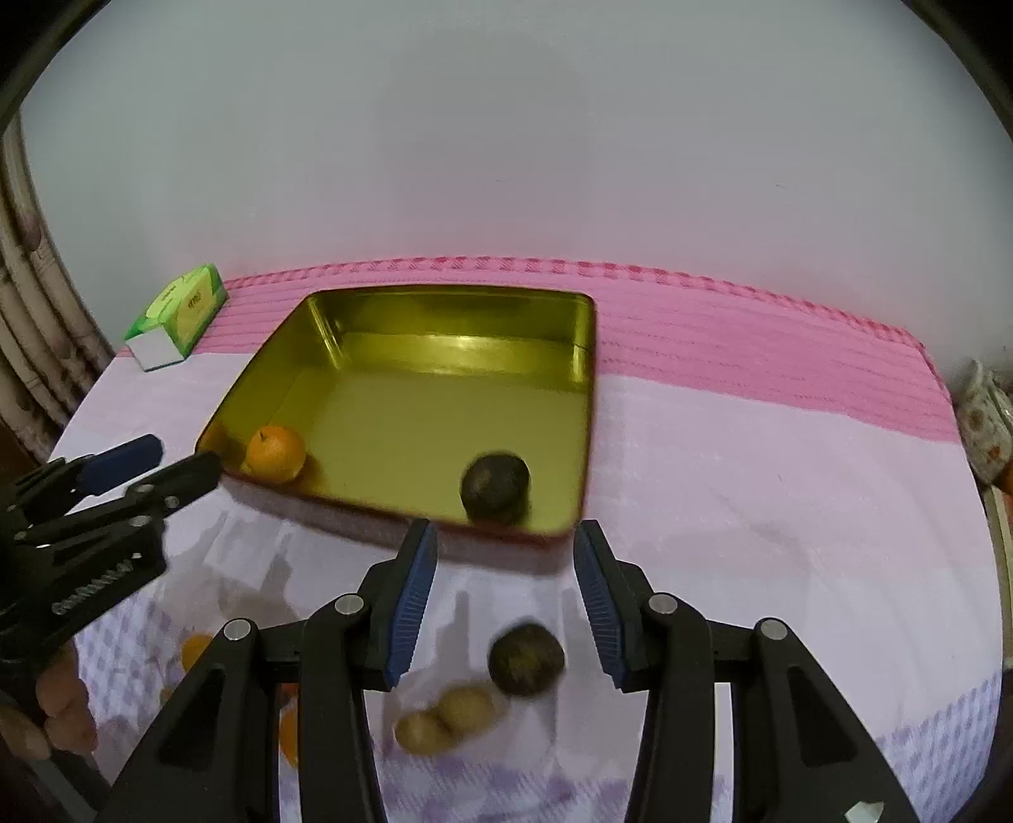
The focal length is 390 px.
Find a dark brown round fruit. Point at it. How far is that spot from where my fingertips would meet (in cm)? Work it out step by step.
Where the fingertips would meet: pixel (506, 535), depth ≈ 12.9 cm
Dark brown round fruit: pixel (494, 488), depth ≈ 18.7 cm
Ahead = object depth - fingertip depth = 18.7 - 12.9 = 5.8 cm
Right of the fingertips ≈ -0.5 cm
Down from the fingertips ≈ -0.7 cm
Straight-line distance = √(ahead² + right² + down²) = √(5.8² + (-0.5)² + (-0.7)²) = 5.9 cm
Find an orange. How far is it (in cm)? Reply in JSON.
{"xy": [276, 453], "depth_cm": 20.8}
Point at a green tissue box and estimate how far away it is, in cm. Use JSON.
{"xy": [179, 317], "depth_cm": 32.3}
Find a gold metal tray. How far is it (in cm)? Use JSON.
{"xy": [444, 298], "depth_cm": 27.7}
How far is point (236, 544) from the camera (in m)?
0.20
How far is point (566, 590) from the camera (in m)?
0.18
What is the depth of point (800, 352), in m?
0.27
